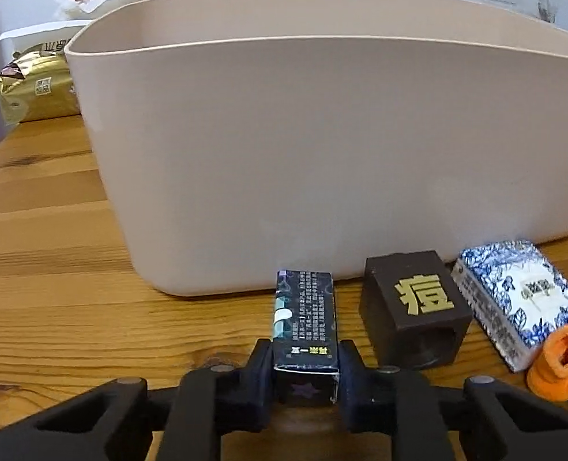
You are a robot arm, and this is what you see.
Say the depth of the surface at (444, 98).
Approximately 6 in.
Which has the larger depth value, the dark slim box seen at (306, 327) or the wooden table seen at (18, 286)?
The wooden table.
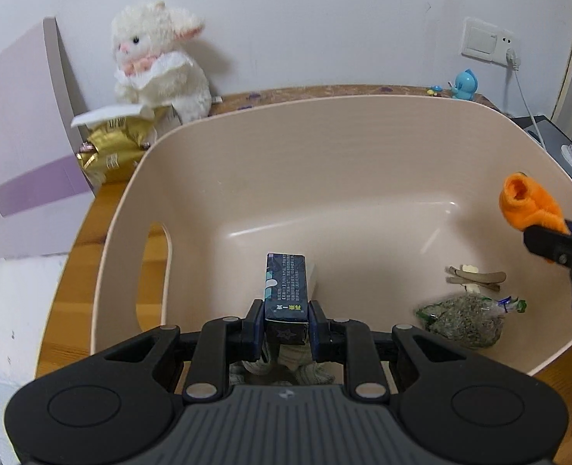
Say the depth of the small dark carton seen at (286, 285).
Approximately 6 in.
Which has the larger depth value, the surface at (70, 206) or the beige tub seen at (325, 140)?
The surface at (70, 206).
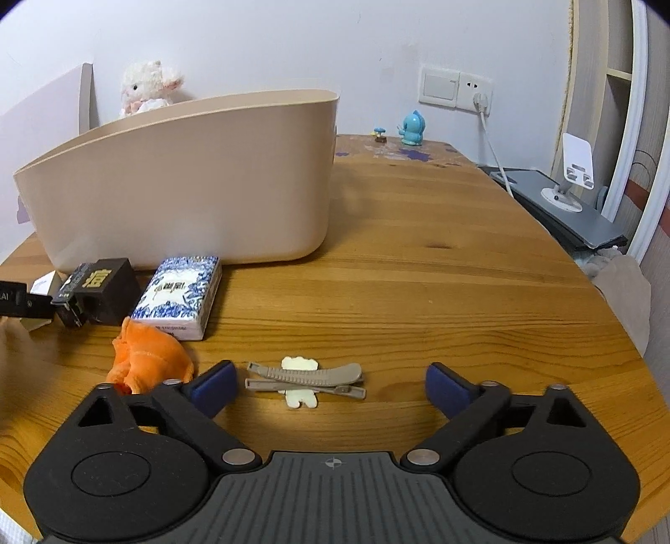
Say the depth of the gold character seen at (97, 278).
Approximately 7 in.
Which has the larger depth value, the wooden table seen at (418, 268) or the wall socket seen at (472, 93)?
The wall socket.
